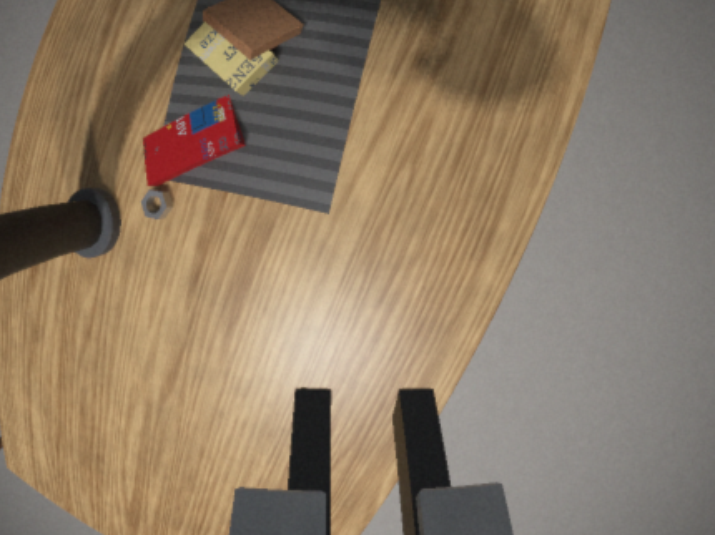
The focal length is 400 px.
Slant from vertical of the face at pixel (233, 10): 56°
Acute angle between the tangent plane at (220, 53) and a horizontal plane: 0°
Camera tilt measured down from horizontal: 79°
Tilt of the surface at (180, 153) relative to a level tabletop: 20°
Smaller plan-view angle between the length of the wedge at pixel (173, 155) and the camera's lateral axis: 18°
